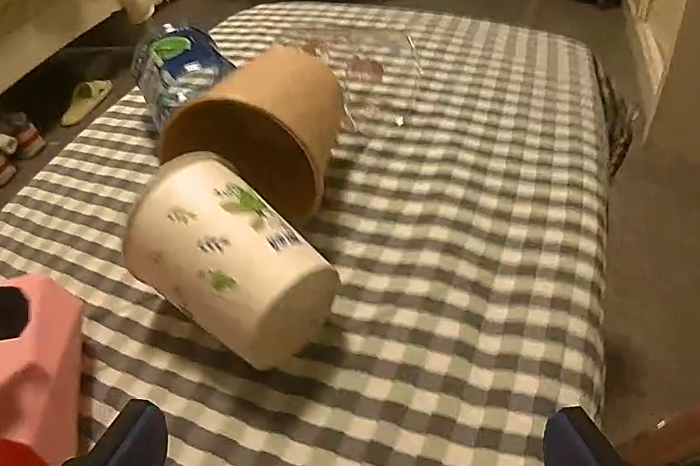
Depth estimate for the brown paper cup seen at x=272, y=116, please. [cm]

21.5 centimeters.

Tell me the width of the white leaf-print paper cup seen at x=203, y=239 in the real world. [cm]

5.5 centimeters.

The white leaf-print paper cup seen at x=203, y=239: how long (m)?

0.095 meters.

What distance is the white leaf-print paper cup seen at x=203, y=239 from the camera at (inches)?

7.5 inches.

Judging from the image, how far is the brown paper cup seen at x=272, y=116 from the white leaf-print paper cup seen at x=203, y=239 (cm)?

6.5 centimeters.

